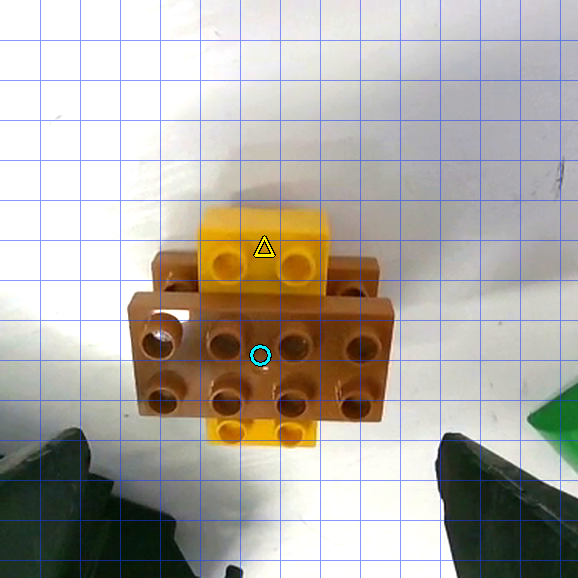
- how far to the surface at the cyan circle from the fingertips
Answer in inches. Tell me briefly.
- 0.9 inches in a straight line.
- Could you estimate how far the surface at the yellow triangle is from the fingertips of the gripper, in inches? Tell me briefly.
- Something like 1.9 inches.
